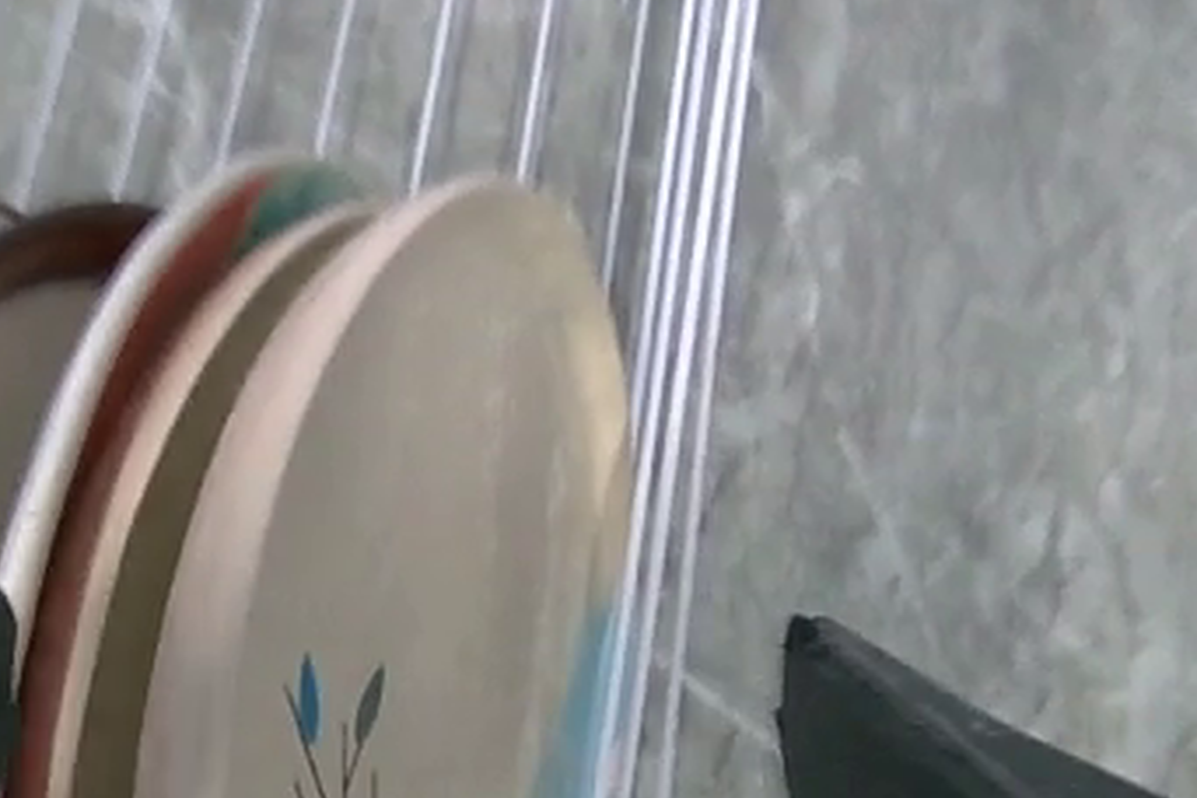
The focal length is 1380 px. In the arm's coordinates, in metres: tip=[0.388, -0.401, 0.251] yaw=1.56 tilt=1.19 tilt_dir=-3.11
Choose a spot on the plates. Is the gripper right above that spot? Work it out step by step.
Plates: at (355, 785)
Spot straight below the gripper: (477, 755)
Error right in the image ≈ -0.015 m
Error up in the image ≈ -0.009 m
Image right, in the arm's axes = (cos(yaw), sin(yaw)) = (cos(1.56), sin(1.56)) = (0.011, 1.000)
Image up, in the arm's axes = (-sin(yaw), cos(yaw)) = (-1.000, 0.011)
Move = error right × image right + error up × image up = -0.015 × (0.011, 1.000) + (-0.009) × (-1.000, 0.011) = (0.009, -0.015) m
Target = tip + move = (0.388, -0.401) + (0.009, -0.015) = (0.397, -0.416) m
Length of the move = √(0.009² + (-0.015)²) = 0.017 m
Lined up (within 0.02 m)? 0.017 < 0.02, so yes
